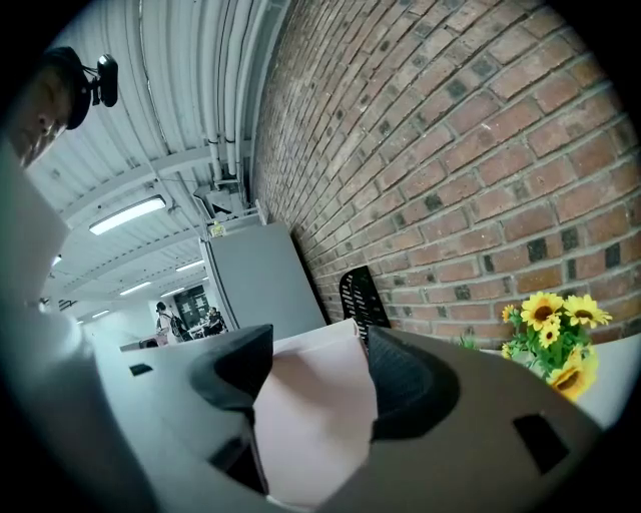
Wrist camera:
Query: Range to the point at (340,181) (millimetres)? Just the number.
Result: 537
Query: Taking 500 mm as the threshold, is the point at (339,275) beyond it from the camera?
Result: Yes.
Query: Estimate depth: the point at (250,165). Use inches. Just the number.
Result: 66
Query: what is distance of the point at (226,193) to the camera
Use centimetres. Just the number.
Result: 185
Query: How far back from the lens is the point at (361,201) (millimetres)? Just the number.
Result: 488
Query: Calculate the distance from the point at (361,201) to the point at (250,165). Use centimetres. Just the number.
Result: 182
